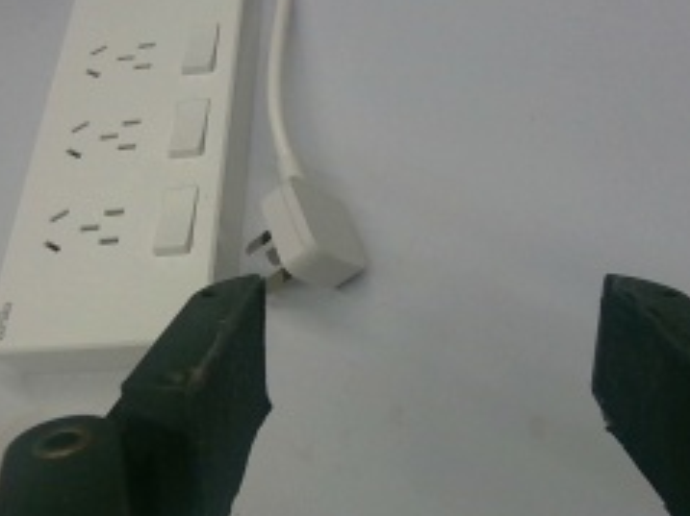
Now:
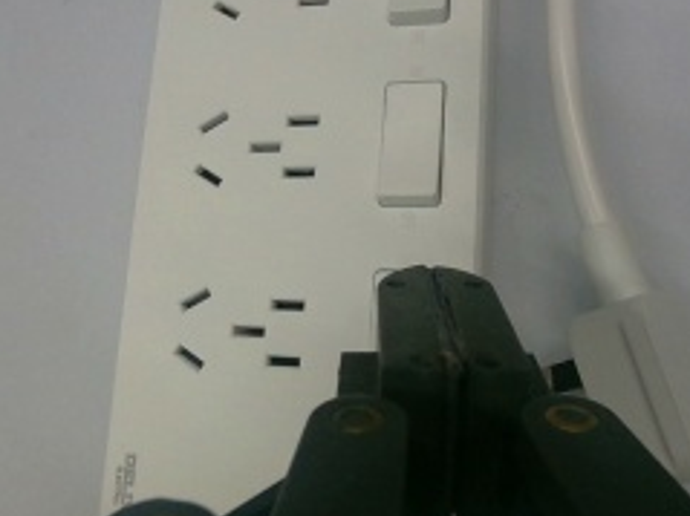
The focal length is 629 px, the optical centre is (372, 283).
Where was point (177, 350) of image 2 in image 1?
[45, 243]
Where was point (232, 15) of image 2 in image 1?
[95, 76]
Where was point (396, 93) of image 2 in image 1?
[183, 105]
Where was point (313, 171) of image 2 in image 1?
[134, 145]
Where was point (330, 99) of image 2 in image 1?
[147, 111]
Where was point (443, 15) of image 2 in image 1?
[211, 69]
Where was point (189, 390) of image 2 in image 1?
[49, 264]
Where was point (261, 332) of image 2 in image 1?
[97, 228]
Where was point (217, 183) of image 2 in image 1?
[78, 156]
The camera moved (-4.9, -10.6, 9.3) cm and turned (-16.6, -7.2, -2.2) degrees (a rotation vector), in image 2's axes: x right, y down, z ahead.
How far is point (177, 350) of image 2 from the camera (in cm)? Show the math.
Match in image 1: (45, 243)
Lens distortion: small
Without the rotation = (45, 243) rotated by (16.6, 7.2, 2.2) degrees = (128, 47)
Disparity in y = 47 - 350 = -303 px
Pixels from centre = 47 - 283 = -236 px
Depth = (focal length * move down - pixels from centre * move ahead) / disparity = (629 * (-10.6) - (-236) * 9.3) / (-303) = (-6667.4 - (-2194.8)) / (-303) = -4472.6 / (-303) = 14.8 cm
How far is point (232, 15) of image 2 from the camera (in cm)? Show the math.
Match in image 1: (95, 76)
Lens distortion: small
Without the rotation = (95, 76) rotated by (16.6, 7.2, 2.2) degrees = (163, -148)
Disparity in y = -148 - 15 = -163 px
Pixels from centre = -148 - 283 = -431 px
Depth = (focal length * move down - pixels from centre * move ahead) / disparity = (629 * (-10.6) - (-431) * 9.3) / (-163) = (-6667.4 - (-4008.3)) / (-163) = -2659.1 / (-163) = 16.3 cm
